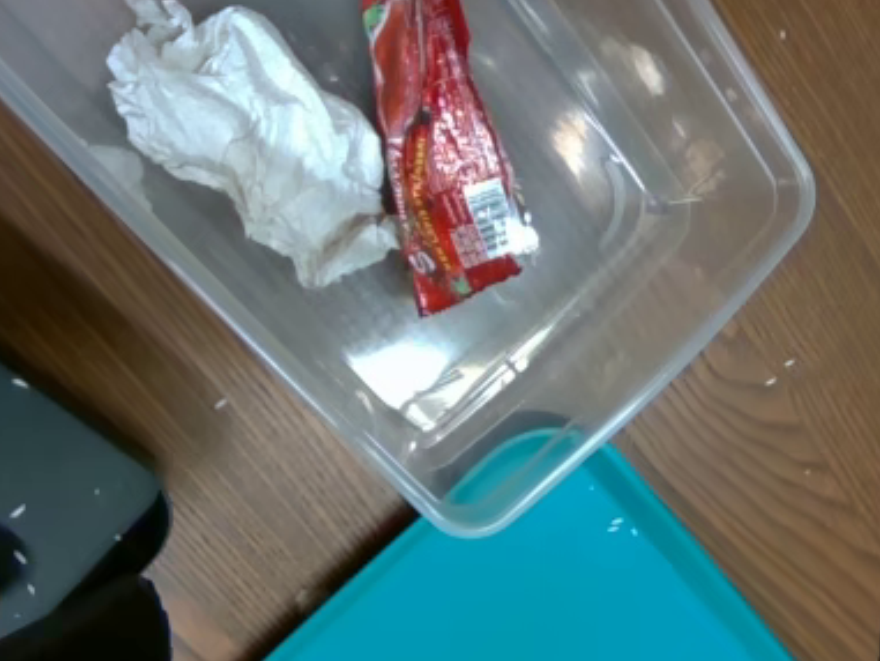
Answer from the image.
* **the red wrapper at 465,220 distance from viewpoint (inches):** 12
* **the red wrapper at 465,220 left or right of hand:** left
